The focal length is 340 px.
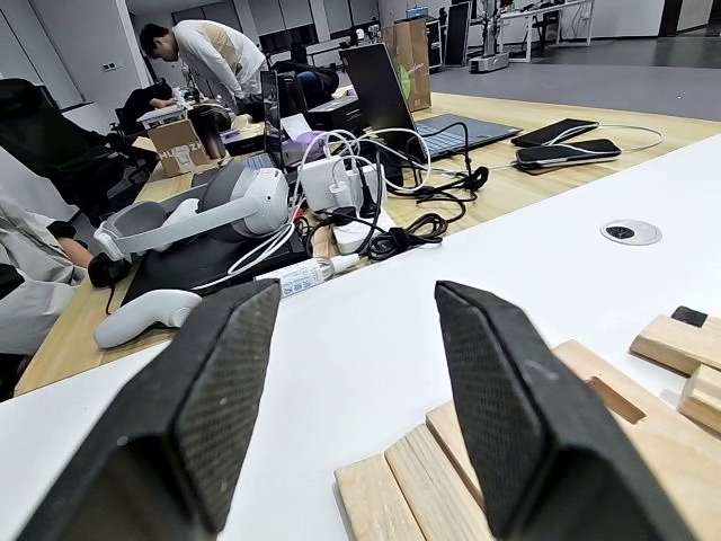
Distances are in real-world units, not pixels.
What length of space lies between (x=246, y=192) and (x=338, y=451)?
1.213 ft

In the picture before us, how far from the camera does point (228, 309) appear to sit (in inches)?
2.91

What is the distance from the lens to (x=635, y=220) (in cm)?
42.5

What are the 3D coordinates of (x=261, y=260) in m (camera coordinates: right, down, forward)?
(-0.134, -0.025, 0.475)

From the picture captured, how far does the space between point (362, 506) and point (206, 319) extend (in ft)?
0.632

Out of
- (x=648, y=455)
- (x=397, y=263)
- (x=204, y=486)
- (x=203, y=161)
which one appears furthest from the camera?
(x=203, y=161)

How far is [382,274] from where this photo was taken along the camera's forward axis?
0.436m

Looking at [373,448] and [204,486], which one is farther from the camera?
[373,448]

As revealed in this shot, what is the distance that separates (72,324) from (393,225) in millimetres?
490

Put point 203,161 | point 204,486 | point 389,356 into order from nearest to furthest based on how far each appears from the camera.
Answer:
point 204,486, point 389,356, point 203,161

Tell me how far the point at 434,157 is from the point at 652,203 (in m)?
0.430

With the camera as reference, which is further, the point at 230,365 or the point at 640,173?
the point at 640,173

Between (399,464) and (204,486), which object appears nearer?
(204,486)

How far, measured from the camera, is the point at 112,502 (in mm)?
46

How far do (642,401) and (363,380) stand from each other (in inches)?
7.89

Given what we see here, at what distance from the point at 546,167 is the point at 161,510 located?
71.1cm

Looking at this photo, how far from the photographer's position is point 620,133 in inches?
26.51

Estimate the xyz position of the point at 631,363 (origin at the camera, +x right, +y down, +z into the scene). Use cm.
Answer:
(21.5, 6.7, 27.0)

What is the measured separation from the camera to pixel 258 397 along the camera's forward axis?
8.4 centimetres

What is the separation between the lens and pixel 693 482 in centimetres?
18.0

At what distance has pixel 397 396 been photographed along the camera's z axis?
0.951ft

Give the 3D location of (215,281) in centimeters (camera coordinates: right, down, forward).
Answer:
(-19.6, 0.3, 46.9)

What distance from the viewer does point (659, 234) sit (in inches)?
15.50
